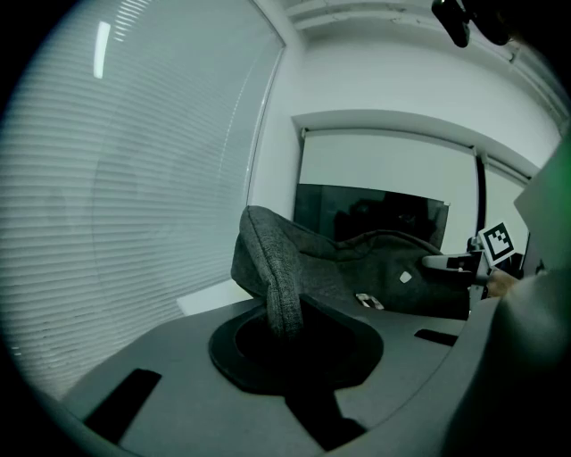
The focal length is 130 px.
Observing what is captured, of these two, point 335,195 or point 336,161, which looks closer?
point 335,195

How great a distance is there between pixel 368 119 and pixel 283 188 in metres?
0.71

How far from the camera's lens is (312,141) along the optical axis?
2.821 ft

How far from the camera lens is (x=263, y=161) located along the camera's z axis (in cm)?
64.6

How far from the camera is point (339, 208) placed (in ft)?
1.63

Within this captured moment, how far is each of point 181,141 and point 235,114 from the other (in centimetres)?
27.3

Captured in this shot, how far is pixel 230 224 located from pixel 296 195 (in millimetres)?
316

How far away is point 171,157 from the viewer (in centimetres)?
30.4

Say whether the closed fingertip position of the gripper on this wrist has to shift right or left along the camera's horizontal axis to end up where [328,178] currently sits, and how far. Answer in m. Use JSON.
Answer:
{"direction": "right", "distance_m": 0.262}

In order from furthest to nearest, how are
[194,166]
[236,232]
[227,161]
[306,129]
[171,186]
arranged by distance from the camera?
[306,129], [236,232], [227,161], [194,166], [171,186]

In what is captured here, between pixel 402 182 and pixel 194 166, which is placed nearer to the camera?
pixel 194 166

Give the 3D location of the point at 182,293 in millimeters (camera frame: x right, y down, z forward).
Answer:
(-391, 241, 399)

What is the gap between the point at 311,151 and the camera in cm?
86.7

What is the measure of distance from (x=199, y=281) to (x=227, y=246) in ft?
0.63

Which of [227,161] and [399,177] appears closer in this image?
[227,161]

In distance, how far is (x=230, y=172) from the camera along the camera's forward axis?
1.705 ft

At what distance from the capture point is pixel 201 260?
46.8 centimetres

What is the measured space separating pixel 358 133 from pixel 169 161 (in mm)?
1020

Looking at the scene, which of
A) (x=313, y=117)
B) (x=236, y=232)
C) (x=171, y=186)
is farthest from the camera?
(x=313, y=117)

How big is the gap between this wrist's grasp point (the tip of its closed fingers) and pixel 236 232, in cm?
55.4

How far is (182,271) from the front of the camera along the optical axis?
40.0cm

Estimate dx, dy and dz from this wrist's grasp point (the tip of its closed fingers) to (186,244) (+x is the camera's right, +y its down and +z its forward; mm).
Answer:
(-363, 1, 296)

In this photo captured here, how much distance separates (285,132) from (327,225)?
66.2cm

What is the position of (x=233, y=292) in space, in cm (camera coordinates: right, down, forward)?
(-21.2, 25.1, 47.9)

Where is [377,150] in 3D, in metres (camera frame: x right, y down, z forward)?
(0.568, -0.492, 0.683)

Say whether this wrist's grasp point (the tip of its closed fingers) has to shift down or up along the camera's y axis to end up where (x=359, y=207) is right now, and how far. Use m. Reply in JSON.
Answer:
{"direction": "up", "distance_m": 0.131}

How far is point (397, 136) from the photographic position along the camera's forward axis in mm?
617
